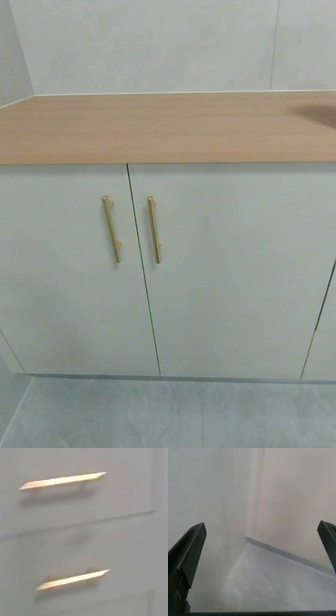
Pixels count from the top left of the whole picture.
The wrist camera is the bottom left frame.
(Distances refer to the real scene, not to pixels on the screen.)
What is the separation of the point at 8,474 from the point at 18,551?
165 mm

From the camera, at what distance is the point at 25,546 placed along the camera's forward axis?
611 millimetres

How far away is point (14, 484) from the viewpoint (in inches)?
21.32

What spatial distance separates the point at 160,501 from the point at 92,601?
29.3 centimetres

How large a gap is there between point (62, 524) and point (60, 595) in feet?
0.616

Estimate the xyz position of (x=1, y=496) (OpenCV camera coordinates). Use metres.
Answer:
(-0.151, -0.066, 0.545)

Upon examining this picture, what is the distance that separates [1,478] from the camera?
0.529 m

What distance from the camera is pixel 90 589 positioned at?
0.718 m

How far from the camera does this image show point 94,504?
60.5 cm

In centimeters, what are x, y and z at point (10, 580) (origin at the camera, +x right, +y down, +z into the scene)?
(-15.6, 10.1, 64.3)

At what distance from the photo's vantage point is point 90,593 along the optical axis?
72.4cm

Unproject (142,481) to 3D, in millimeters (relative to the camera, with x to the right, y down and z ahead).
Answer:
(119, -105, 607)

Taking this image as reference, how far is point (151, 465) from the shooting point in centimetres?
59.5

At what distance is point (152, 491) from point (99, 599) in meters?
0.298

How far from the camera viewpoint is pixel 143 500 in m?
0.633

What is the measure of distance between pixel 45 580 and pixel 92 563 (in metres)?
0.112

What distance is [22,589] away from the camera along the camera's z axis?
2.177 feet

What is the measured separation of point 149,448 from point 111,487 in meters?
0.106
